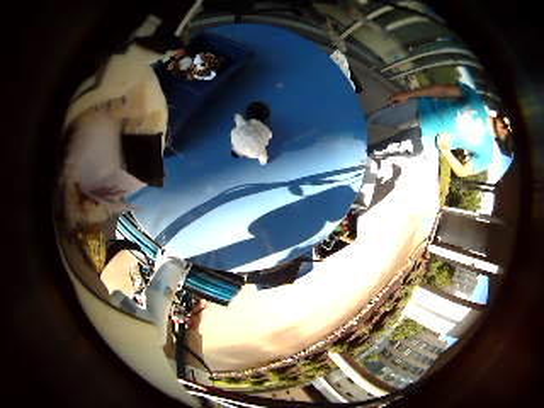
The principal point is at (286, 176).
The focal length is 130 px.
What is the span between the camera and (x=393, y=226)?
2346 mm

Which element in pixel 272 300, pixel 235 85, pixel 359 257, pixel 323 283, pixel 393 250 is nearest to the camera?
pixel 235 85

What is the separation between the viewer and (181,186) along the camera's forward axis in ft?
1.001

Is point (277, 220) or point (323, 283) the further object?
point (323, 283)

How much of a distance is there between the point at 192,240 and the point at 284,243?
311 millimetres

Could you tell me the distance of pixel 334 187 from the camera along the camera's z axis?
19.59 inches

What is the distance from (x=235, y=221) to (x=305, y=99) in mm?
490

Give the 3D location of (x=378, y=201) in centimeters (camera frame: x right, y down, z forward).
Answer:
(167.6, 22.8, 194.6)

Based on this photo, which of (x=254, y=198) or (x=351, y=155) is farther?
(x=351, y=155)

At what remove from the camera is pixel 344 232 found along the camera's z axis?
1243mm

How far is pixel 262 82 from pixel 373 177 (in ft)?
3.109

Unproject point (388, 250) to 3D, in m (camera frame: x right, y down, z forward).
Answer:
(2.635, 1.564, 2.427)

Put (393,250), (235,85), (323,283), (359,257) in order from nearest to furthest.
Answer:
(235,85), (323,283), (359,257), (393,250)

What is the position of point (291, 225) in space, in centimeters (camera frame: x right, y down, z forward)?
(2.7, 13.0, 44.5)

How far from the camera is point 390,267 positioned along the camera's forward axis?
2.702m

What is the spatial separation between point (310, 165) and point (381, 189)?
7.385 feet

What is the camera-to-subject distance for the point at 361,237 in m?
1.869

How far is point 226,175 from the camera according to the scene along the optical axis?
13.85 inches

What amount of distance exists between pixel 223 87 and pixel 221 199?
35.3cm

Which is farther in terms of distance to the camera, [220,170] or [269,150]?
[269,150]

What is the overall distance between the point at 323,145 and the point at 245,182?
315mm

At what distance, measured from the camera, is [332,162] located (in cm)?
48.0

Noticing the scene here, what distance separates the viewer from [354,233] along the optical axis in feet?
4.110
